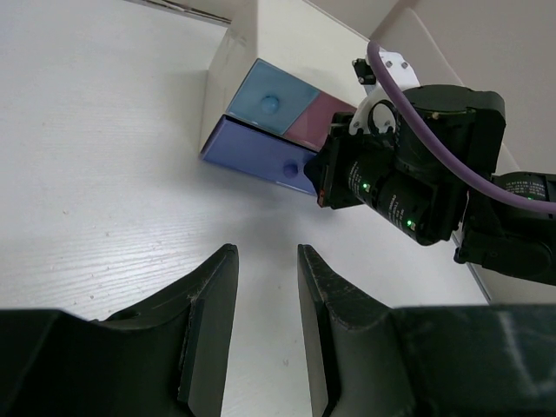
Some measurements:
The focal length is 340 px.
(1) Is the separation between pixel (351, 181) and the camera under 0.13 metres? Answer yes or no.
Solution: no
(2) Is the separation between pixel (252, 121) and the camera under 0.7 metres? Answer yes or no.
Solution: yes
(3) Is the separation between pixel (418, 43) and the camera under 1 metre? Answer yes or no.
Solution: yes
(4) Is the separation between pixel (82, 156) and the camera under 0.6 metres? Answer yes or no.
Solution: yes
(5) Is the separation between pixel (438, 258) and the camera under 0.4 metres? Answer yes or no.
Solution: no
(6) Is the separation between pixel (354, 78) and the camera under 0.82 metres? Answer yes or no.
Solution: yes
